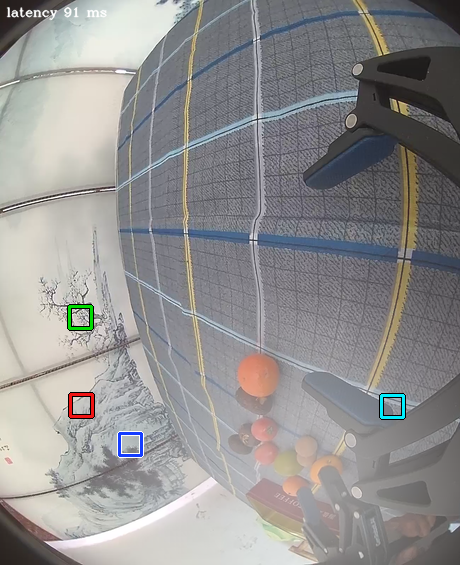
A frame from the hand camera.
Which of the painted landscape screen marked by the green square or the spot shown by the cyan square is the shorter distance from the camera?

Looking at the painted landscape screen marked by the green square and the spot shown by the cyan square, what sits nearer the lens is the spot shown by the cyan square.

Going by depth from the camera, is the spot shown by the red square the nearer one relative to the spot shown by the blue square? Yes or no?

yes

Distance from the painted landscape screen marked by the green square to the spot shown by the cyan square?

The 3D distance between the spot shown by the cyan square and the painted landscape screen marked by the green square comes to 0.717 meters.

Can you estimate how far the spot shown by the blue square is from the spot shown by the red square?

The spot shown by the red square and the spot shown by the blue square sit about 0.270 meters from each other.

